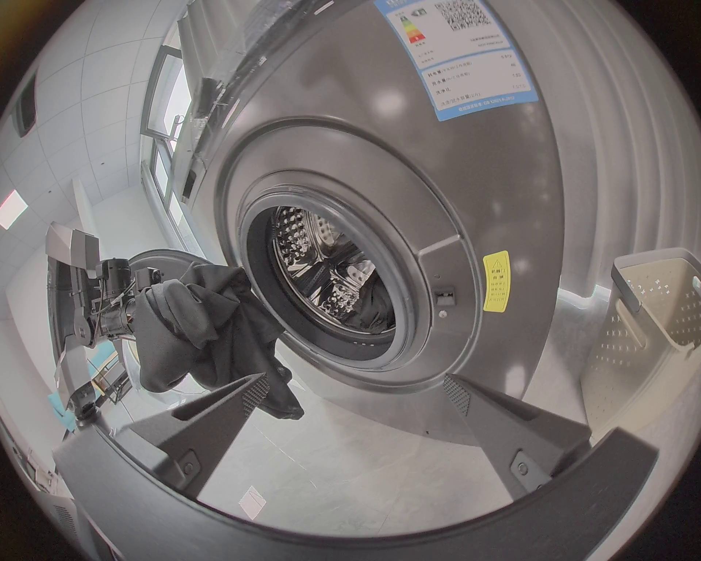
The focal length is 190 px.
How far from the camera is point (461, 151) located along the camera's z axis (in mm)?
94

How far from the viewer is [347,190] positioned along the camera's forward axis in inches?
6.21

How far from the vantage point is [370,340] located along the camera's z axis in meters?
0.355

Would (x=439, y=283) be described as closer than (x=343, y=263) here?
Yes

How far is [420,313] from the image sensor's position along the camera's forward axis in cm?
18.6

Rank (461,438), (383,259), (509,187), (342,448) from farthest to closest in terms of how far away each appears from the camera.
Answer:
(342,448) → (461,438) → (383,259) → (509,187)

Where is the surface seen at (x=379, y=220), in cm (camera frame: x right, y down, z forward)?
(2.4, -5.2, 15.9)

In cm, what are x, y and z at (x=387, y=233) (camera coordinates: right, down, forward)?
(3.2, -4.1, 16.1)

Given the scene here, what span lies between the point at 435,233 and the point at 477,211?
0.037 meters

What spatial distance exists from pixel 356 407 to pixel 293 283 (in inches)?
15.00

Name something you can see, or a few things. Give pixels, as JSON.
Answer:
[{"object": "basket", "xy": [650, 321]}]

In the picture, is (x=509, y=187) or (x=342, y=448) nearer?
(x=509, y=187)

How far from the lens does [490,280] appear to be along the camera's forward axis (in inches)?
4.97

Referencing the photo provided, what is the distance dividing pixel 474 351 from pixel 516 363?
0.162 ft

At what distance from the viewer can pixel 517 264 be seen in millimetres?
109

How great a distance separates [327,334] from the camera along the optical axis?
409 millimetres

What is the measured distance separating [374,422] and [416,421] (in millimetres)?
195

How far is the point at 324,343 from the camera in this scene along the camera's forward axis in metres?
0.383
